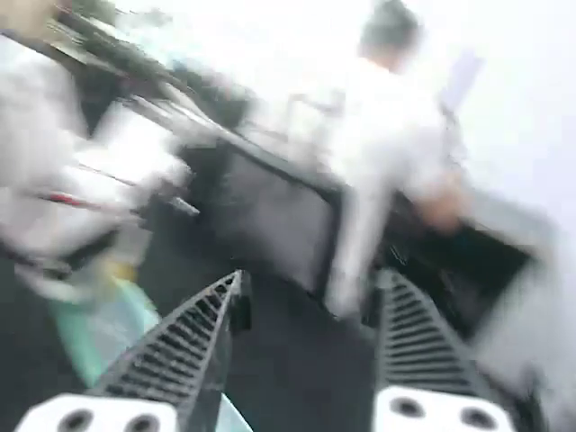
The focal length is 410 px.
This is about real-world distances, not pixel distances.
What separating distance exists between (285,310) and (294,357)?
0.081 meters

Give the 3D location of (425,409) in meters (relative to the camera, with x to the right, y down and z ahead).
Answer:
(0.025, 0.035, 0.072)

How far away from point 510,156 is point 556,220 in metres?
0.246

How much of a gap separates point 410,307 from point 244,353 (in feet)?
1.247

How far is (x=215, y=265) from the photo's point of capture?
581 mm

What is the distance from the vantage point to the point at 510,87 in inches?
49.56

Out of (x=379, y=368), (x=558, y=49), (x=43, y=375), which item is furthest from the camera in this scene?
(x=558, y=49)

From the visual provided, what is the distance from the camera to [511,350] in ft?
4.717

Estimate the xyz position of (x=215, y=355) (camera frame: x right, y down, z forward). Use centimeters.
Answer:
(-1.6, 3.4, 9.5)

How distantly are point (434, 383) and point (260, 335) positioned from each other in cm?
42.2

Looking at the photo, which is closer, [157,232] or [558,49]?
[157,232]

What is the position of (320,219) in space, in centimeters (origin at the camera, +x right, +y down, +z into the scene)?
(6.3, 1.4, 66.9)

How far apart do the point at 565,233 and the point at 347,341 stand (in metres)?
1.106

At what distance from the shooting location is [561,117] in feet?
3.986

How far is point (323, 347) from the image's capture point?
0.500 meters

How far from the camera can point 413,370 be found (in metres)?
0.084

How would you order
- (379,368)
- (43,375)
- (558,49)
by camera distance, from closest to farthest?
(379,368) → (43,375) → (558,49)

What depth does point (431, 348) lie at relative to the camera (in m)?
0.090

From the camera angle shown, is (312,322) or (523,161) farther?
(523,161)

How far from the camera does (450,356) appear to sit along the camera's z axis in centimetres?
8.9

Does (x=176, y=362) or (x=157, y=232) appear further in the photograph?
(x=157, y=232)

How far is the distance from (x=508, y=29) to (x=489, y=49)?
2.76 inches

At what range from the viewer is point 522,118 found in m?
1.268
